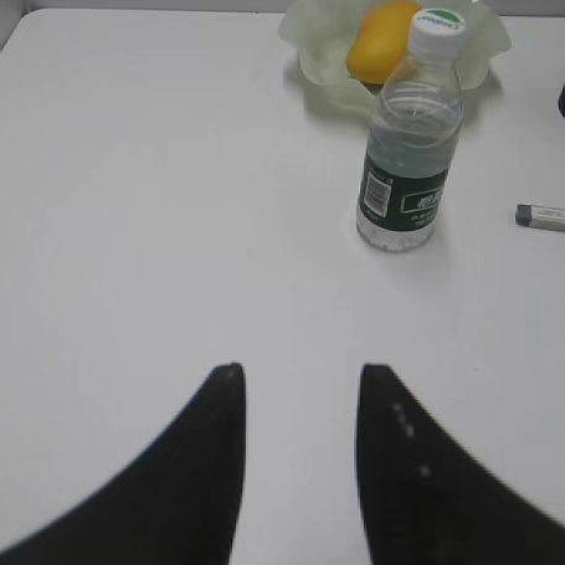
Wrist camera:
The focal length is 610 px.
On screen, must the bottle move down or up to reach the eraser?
down
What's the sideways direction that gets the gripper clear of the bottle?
left
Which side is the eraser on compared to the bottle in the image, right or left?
right
